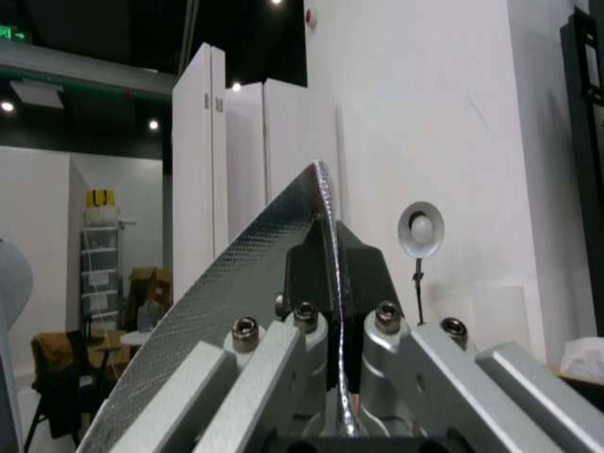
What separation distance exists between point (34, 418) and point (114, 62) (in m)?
3.48

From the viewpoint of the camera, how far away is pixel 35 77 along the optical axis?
369.1 centimetres

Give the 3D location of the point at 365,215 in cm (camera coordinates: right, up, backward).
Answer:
(30.0, 5.1, -150.3)

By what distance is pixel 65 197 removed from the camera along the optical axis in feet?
10.26

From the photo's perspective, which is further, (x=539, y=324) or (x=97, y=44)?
(x=97, y=44)

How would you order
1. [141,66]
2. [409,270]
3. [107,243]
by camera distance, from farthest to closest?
[141,66]
[107,243]
[409,270]

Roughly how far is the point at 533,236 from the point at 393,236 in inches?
21.44

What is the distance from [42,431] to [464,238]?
2.83 m

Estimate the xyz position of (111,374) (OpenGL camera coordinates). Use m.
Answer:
(-1.760, -0.988, -2.756)

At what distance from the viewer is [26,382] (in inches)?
106.53

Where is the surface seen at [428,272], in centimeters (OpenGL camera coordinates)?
(47.4, -12.2, -116.8)

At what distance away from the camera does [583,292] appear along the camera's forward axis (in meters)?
0.91

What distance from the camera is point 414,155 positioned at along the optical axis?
1228 mm

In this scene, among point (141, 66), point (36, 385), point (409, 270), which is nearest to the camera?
point (409, 270)

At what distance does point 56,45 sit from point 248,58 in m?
2.42

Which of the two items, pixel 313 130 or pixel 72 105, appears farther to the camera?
pixel 72 105

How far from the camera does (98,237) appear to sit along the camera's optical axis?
3638mm

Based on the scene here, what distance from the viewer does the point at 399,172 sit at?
1.30 metres

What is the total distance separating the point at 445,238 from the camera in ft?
3.61

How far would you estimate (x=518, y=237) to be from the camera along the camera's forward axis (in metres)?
0.88

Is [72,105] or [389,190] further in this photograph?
[72,105]

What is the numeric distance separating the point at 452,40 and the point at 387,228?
0.60 metres

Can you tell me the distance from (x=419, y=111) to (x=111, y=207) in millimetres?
3918
